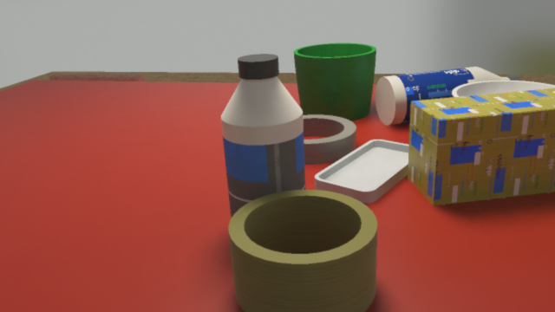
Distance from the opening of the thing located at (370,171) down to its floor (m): 0.008
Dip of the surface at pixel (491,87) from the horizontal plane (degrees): 72
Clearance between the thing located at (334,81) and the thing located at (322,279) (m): 0.297
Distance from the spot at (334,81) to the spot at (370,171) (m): 0.176
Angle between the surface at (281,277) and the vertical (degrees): 0
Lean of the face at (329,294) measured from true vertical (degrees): 0
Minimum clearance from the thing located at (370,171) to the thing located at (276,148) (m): 0.044
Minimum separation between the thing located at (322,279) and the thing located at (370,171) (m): 0.079
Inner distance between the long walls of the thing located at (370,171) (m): 0.056
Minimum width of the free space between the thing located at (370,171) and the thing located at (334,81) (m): 0.104
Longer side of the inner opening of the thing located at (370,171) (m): 0.120
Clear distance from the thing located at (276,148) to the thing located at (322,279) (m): 0.006
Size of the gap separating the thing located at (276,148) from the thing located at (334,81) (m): 0.239
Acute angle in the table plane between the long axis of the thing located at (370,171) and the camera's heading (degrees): 39
